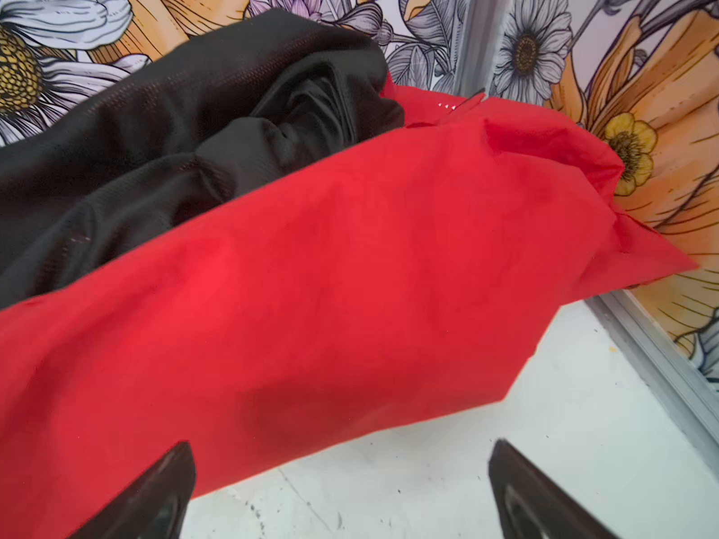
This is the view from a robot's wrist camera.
What's the depth of the red jacket at (338, 280) in this frame?
0.139 m

how far away is the spot at pixel (232, 216) from the red jacket at (338, 280)
0.054 m

camera to the spot at pixel (24, 265) longer than camera to the spot at pixel (331, 519)?
no

If I'm looking through this camera, how far away is the spot at pixel (58, 260)?
0.145 m

Say which is nearer to the lens: the spot at pixel (423, 475) or the spot at pixel (232, 216).
the spot at pixel (232, 216)

Need to know how much deeper the spot at pixel (688, 150) is than the spot at pixel (250, 152).
0.059 m

How far is the spot at pixel (24, 265) away from the spot at pixel (58, 260)?
0.014 m

